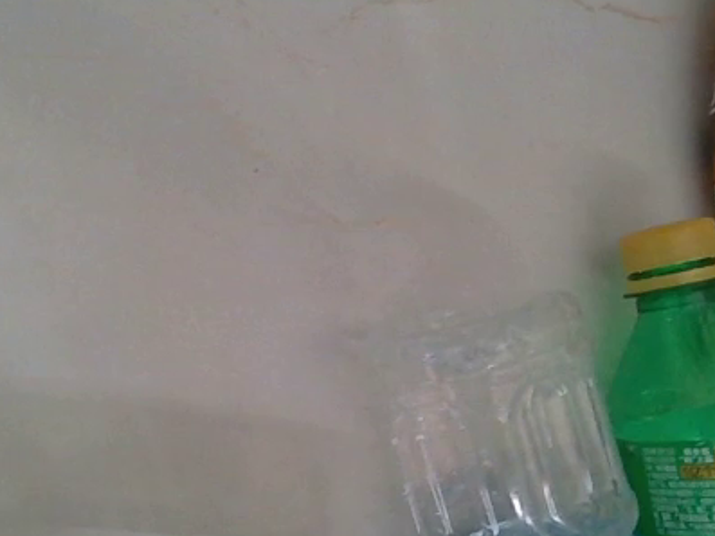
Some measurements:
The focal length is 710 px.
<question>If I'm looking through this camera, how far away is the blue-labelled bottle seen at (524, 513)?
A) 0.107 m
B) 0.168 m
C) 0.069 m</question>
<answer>B</answer>
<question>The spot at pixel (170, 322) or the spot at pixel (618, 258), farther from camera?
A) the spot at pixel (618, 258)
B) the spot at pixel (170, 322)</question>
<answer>A</answer>
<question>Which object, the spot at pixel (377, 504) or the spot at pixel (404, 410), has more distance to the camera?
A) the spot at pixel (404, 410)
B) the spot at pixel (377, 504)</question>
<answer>B</answer>
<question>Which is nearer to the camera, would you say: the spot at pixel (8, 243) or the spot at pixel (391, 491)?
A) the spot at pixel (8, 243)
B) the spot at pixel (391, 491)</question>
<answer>A</answer>
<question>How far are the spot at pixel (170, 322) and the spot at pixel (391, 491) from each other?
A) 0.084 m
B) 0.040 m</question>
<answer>A</answer>
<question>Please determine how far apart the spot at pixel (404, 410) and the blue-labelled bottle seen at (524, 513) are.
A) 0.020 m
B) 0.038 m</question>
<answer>B</answer>
